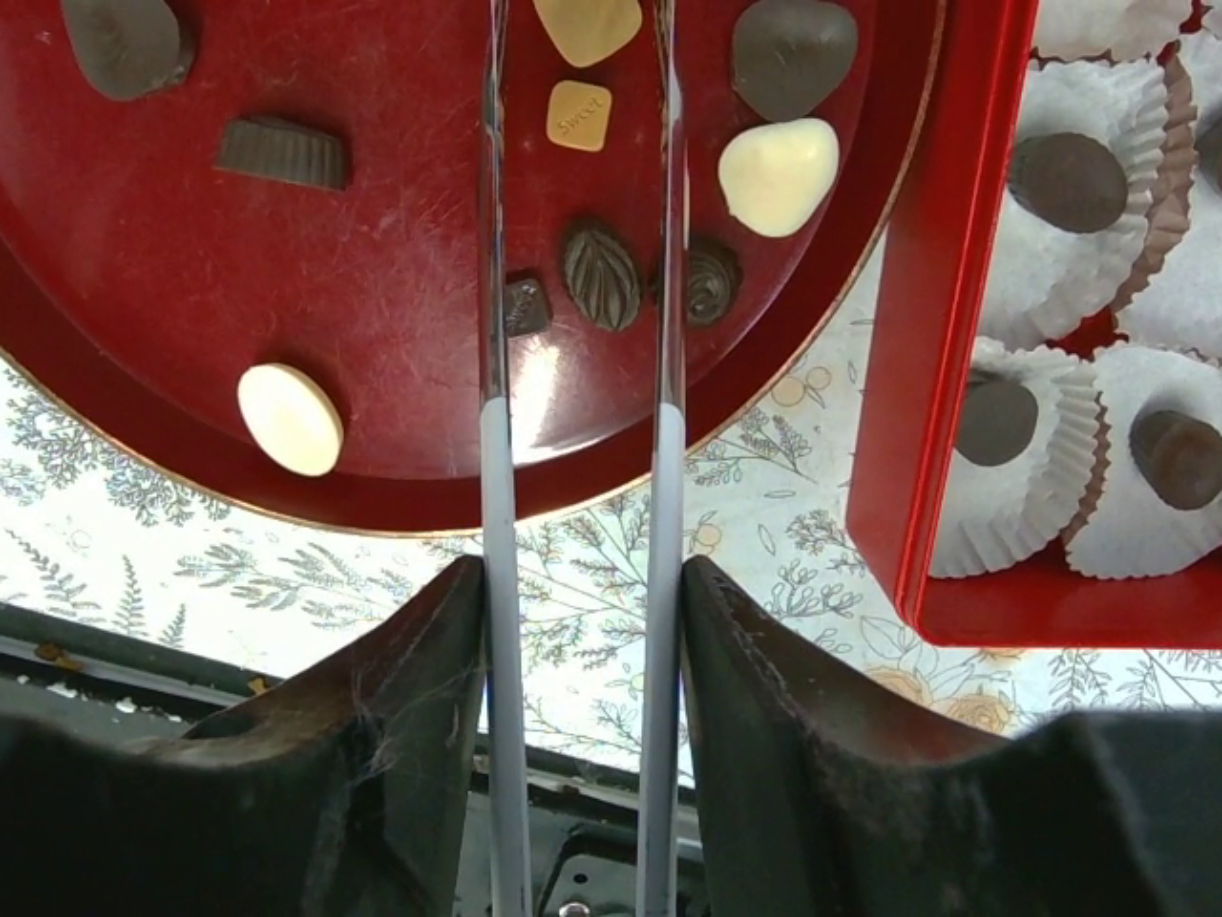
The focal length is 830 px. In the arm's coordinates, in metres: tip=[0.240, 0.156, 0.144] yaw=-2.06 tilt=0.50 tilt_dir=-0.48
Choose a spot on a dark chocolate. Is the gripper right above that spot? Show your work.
Dark chocolate: at (1070, 186)
Where the gripper would land: (589, 372)
Error right in the picture ≈ 0.141 m
Error up in the picture ≈ 0.059 m
Picture right, in the arm's axes = (cos(yaw), sin(yaw)) = (cos(-2.06), sin(-2.06)) = (-0.470, -0.883)
Picture up, in the arm's axes = (-sin(yaw), cos(yaw)) = (0.883, -0.470)
Move = error right × picture right + error up × picture up = 0.141 × (-0.470, -0.883) + 0.059 × (0.883, -0.470) = (-0.014, -0.152) m
Goal = tip + move = (0.240, 0.156) + (-0.014, -0.152) = (0.226, 0.004) m
Distance to move = √((-0.014)² + (-0.152)²) = 0.153 m
Lined up (within 0.02 m)? 0.153 ≥ 0.02, so no
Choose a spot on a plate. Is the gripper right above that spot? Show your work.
Plate: at (147, 272)
Where the gripper would land: (589, 372)
Error right in the picture ≈ -0.141 m
Error up in the picture ≈ 0.035 m
Picture right, in the arm's axes = (cos(yaw), sin(yaw)) = (cos(-2.06), sin(-2.06)) = (-0.470, -0.883)
Picture up, in the arm's axes = (-sin(yaw), cos(yaw)) = (0.883, -0.470)
Move = error right × picture right + error up × picture up = -0.141 × (-0.470, -0.883) + 0.035 × (0.883, -0.470) = (0.097, 0.108) m
Goal = tip + move = (0.240, 0.156) + (0.097, 0.108) = (0.337, 0.264) m
Distance to move = √(0.097² + 0.108²) = 0.145 m
Lined up (within 0.02 m)? 0.145 ≥ 0.02, so no
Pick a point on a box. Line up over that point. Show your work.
Box: at (1217, 606)
Where the gripper would land: (589, 372)
Error right in the picture ≈ 0.208 m
Error up in the picture ≈ -0.072 m
Picture right, in the arm's axes = (cos(yaw), sin(yaw)) = (cos(-2.06), sin(-2.06)) = (-0.470, -0.883)
Picture up, in the arm's axes = (-sin(yaw), cos(yaw)) = (0.883, -0.470)
Move = error right × picture right + error up × picture up = 0.208 × (-0.470, -0.883) + (-0.072) × (0.883, -0.470) = (-0.161, -0.150) m
Goal = tip + move = (0.240, 0.156) + (-0.161, -0.150) = (0.079, 0.006) m
Distance to move = √((-0.161)² + (-0.150)²) = 0.220 m
Already lined up (within 0.02 m)? 0.220 ≥ 0.02, so no
